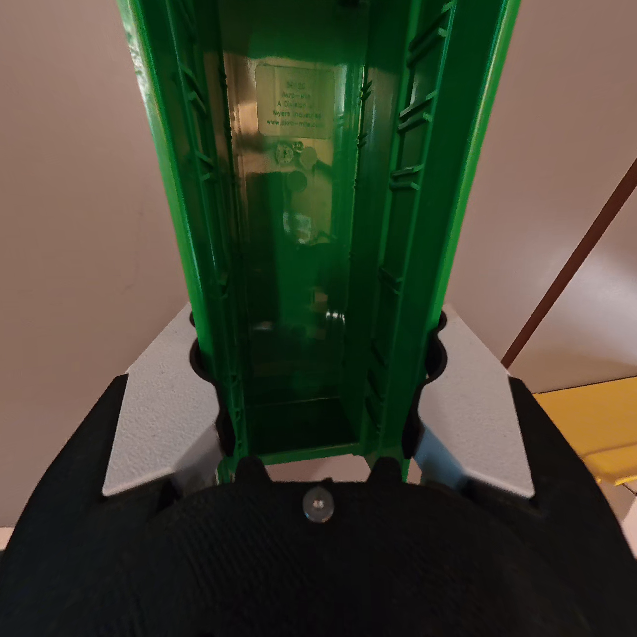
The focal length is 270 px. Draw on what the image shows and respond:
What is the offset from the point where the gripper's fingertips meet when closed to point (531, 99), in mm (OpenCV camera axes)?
(137, -127, 19)

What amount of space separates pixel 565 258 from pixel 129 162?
330 mm

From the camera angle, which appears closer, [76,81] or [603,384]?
[76,81]

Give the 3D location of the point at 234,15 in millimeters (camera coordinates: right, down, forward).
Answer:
(-38, -137, 121)

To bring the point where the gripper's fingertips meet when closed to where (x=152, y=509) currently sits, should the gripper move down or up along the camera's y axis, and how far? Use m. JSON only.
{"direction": "down", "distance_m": 0.052}

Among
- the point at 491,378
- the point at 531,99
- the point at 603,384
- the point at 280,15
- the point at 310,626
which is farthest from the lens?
the point at 603,384

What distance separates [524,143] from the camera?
0.182m

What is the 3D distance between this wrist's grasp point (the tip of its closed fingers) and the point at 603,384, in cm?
36.6

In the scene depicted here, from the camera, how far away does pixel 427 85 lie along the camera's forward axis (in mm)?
100

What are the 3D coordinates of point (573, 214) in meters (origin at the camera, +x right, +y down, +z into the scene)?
(0.201, -0.082, 0.211)

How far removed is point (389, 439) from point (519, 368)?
21.3 cm

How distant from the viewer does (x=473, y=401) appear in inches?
2.94

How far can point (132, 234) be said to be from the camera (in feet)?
0.559

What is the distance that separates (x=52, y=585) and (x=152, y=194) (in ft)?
0.585

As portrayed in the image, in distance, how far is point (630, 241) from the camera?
0.230 m

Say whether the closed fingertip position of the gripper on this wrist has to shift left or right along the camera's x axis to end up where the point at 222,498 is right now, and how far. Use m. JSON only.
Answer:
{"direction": "left", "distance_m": 0.018}

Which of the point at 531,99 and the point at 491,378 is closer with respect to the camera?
the point at 491,378

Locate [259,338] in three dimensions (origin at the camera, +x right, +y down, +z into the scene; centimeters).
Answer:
(-4.0, 1.3, 18.1)

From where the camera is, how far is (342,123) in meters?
0.146

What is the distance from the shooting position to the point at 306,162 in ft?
0.491

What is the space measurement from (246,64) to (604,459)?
374 mm

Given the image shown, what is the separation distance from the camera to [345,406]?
198 mm

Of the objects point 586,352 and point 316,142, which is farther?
point 586,352

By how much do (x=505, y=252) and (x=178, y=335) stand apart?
242 mm

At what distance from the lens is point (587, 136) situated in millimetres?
187

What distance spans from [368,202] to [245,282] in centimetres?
8.5

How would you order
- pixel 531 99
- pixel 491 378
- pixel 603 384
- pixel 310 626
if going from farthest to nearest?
pixel 603 384 > pixel 531 99 > pixel 491 378 > pixel 310 626
